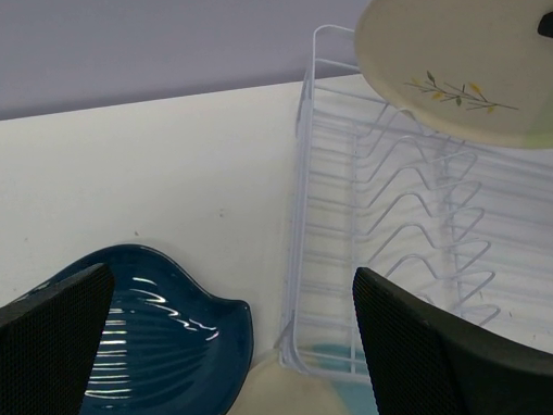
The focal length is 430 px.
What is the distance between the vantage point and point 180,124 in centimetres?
44.1

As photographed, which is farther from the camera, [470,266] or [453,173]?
[453,173]

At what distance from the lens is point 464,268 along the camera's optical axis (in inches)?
17.37

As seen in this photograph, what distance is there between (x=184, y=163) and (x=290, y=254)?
13.9 cm

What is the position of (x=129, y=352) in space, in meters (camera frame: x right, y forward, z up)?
(-0.114, 0.318, -0.113)

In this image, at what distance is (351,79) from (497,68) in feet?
0.74

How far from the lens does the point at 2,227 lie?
345 millimetres

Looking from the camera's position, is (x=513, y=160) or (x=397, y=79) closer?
(x=397, y=79)

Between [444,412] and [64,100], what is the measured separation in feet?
1.45

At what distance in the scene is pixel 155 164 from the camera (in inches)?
16.21

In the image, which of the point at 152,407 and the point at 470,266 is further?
the point at 470,266

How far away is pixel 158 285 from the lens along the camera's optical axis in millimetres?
339

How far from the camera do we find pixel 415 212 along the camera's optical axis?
46.2cm

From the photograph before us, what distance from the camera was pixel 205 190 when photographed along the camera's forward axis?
413 millimetres

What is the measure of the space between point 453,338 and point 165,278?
0.936ft

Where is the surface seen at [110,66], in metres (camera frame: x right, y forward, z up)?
(-0.162, 0.406, 0.137)

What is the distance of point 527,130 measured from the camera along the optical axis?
0.35 m

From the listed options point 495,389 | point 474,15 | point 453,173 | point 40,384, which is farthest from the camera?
point 453,173

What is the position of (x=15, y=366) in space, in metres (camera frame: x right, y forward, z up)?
(-0.055, 0.085, -0.034)

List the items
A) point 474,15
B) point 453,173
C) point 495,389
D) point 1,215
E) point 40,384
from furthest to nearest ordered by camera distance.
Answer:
point 453,173
point 1,215
point 474,15
point 40,384
point 495,389

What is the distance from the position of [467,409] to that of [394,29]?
0.993 ft

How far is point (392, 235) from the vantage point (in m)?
0.44

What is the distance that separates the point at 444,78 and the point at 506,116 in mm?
60
